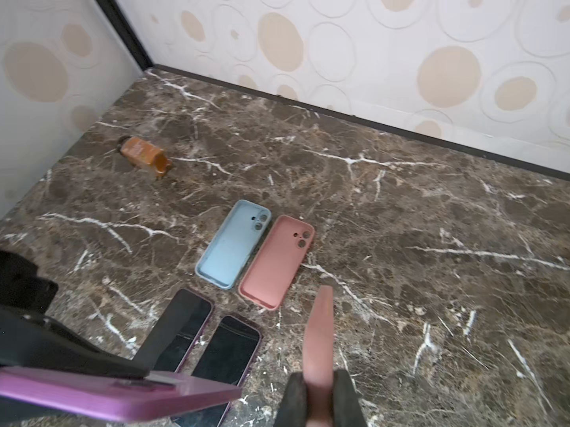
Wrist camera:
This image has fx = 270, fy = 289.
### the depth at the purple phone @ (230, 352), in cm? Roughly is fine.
about 39 centimetres

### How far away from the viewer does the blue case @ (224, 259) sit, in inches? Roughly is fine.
about 18 inches

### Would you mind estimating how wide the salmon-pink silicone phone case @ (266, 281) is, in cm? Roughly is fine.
about 7 centimetres

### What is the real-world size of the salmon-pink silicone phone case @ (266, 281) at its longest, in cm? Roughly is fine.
about 15 centimetres

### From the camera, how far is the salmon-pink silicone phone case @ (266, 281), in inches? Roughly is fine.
about 17 inches

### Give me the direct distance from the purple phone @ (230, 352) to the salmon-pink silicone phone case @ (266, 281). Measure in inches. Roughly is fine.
about 4 inches

